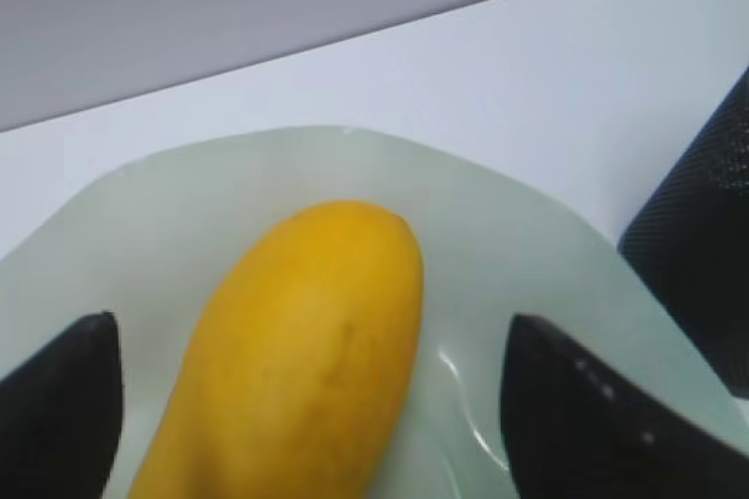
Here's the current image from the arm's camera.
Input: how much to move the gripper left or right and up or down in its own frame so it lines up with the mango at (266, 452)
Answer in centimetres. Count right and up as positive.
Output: (-0.9, -4.7)
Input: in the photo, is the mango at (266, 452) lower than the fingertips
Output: yes
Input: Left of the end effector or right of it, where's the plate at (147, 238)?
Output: left
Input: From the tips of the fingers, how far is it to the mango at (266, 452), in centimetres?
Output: 6.0
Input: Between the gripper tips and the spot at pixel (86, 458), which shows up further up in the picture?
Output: the gripper tips
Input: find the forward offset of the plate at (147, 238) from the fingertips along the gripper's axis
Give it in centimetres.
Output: 9.7
